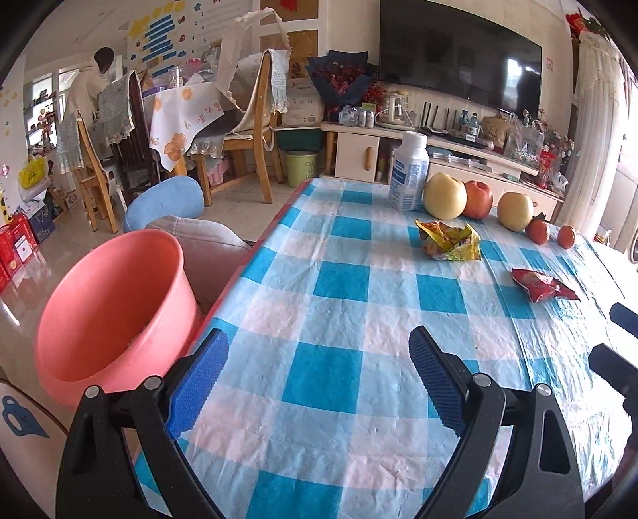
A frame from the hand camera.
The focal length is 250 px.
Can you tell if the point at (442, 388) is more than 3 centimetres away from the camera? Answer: Yes
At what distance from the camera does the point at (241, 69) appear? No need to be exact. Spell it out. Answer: One hundred six centimetres
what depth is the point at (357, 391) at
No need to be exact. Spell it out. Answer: Seventeen centimetres
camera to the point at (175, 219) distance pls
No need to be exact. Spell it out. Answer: Thirty-three centimetres
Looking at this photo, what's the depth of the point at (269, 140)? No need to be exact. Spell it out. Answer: One hundred thirty-seven centimetres
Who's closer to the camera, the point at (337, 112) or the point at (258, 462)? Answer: The point at (258, 462)
